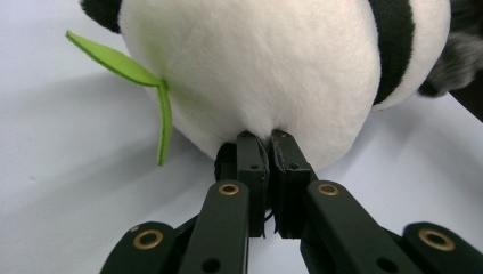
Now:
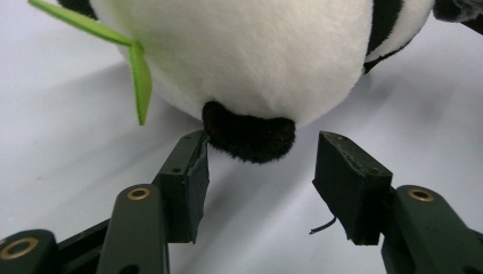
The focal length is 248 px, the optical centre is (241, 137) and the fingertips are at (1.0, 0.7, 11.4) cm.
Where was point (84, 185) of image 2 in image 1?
[81, 195]
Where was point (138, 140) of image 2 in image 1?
[135, 156]
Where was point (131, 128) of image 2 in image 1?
[130, 142]
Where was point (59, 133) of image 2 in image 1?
[56, 135]
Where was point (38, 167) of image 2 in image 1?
[31, 168]
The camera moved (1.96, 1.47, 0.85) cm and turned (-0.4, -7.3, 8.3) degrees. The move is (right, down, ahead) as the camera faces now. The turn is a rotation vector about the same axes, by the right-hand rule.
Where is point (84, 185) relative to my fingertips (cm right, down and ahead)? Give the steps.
Same point in image 1: (81, 195)
Lens distortion: small
Without the rotation = (81, 195) rotated by (0.4, 7.3, -8.3) degrees = (132, 208)
Shift in x = 132 - 84 = 48 px
Pixels from centre = 132 - 241 = -109 px
Depth = (focal length * move right - pixels from centre * move ahead) / shift = (248 * 1.96 - (-109) * 0.85) / 48 = (486.08 - (-92.65)) / 48 = 578.73 / 48 = 12.1 cm
Right of the camera = (x - centre x) * depth / focal length = (84 - 241) * 12.1 / 248 = -7.7 cm
Down from the camera = (y - centre y) * depth / focal length = (185 - 137) * 12.1 / 248 = 2.3 cm
Offset = (right, down, depth) - fingertips = (-7.7, 2.3, 12.1) - (1.0, 0.7, 11.4) = (-8.7, 1.6, 0.7) cm
Between the fingers? no
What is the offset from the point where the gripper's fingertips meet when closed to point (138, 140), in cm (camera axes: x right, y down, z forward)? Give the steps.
Same point in image 1: (135, 156)
Lens distortion: small
Without the rotation = (135, 156) rotated by (0.4, 7.3, -8.3) degrees = (174, 166)
Shift in x = 174 - 138 = 36 px
Pixels from centre = 174 - 241 = -67 px
Depth = (focal length * move right - pixels from centre * move ahead) / shift = (248 * 1.96 - (-67) * 0.85) / 36 = (486.08 - (-56.95)) / 36 = 543.03 / 36 = 15.1 cm
Right of the camera = (x - centre x) * depth / focal length = (138 - 241) * 15.1 / 248 = -6.3 cm
Down from the camera = (y - centre y) * depth / focal length = (140 - 137) * 15.1 / 248 = 0.2 cm
Offset = (right, down, depth) - fingertips = (-6.3, 0.2, 15.1) - (1.0, 0.7, 11.4) = (-7.3, -0.5, 3.7) cm
Between the fingers? no
